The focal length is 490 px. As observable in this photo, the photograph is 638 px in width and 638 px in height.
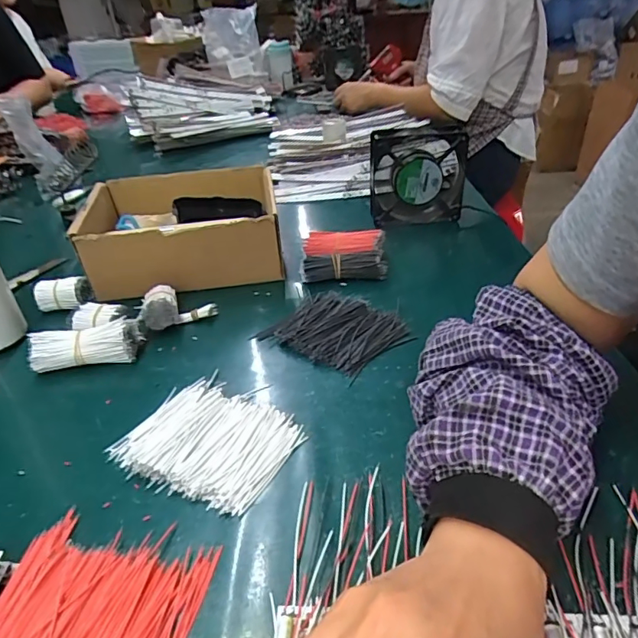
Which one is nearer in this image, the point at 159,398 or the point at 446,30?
the point at 159,398

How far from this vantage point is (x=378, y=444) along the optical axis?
36.4 cm

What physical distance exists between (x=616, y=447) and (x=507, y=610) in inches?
7.69

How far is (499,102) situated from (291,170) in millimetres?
561

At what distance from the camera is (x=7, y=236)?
30.06 inches

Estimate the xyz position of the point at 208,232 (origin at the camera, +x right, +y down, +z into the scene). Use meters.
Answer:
(-0.116, -0.091, 0.516)

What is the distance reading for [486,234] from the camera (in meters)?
0.665

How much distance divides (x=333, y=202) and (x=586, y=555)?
584 millimetres

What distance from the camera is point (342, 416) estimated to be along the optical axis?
0.390m

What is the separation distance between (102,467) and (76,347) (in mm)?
139

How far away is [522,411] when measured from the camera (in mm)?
270

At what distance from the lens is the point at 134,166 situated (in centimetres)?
117.1

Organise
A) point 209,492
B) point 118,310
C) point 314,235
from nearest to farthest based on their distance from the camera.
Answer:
point 209,492 < point 118,310 < point 314,235

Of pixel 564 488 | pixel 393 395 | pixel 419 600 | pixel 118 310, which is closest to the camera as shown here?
pixel 419 600

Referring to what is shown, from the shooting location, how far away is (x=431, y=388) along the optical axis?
1.079 ft

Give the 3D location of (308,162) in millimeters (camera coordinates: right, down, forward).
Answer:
(-17, -264, 827)

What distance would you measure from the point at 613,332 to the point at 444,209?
0.362 m

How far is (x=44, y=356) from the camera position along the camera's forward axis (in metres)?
0.449

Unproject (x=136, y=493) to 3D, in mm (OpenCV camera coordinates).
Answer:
(-127, 122, 341)

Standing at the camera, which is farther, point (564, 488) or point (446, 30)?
point (446, 30)

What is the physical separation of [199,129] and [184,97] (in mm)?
274

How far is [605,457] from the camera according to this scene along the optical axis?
337 mm

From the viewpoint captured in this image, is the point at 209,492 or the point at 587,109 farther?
the point at 587,109
